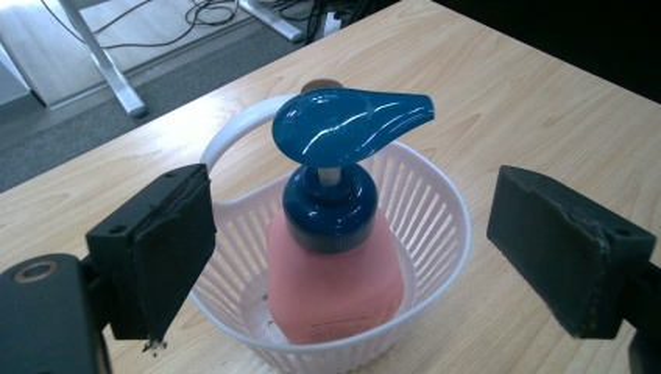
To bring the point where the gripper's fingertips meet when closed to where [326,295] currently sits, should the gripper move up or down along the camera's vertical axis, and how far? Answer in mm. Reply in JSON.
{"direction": "down", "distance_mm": 44}

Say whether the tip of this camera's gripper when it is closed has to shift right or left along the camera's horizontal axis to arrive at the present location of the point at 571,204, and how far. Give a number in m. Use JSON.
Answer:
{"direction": "right", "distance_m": 0.045}

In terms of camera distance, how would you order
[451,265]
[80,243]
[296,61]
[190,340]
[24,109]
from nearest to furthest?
1. [451,265]
2. [190,340]
3. [80,243]
4. [296,61]
5. [24,109]

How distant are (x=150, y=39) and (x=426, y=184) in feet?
6.08

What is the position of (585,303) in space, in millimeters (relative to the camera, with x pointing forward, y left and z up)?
(69, -53, -24)

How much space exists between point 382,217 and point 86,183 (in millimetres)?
286

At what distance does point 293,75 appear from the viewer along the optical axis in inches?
15.36

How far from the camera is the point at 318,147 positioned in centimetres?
9.4

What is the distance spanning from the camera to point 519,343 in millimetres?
218

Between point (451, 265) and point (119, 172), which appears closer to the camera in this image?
point (451, 265)

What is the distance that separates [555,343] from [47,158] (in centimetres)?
152.6

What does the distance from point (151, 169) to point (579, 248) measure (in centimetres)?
32.7

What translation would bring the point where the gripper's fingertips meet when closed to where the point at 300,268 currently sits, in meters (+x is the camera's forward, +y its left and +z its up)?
(0.030, 0.023, -0.032)

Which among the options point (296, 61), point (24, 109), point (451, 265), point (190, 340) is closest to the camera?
point (451, 265)

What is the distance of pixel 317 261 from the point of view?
5.38 inches

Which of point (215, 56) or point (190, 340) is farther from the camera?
point (215, 56)

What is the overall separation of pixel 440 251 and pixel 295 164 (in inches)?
6.61

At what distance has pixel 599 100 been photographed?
0.35 meters

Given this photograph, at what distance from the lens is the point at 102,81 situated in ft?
4.72

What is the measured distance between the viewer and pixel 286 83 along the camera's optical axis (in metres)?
0.38

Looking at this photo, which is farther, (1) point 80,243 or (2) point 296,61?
(2) point 296,61

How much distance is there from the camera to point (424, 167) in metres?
0.19

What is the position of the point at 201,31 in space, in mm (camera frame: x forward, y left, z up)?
(1655, 633, 765)

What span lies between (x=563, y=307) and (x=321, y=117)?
0.247 feet

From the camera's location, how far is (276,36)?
162.2 centimetres

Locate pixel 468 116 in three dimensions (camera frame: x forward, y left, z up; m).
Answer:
(0.343, -0.140, 0.072)

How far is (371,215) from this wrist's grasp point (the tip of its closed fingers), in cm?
2.1
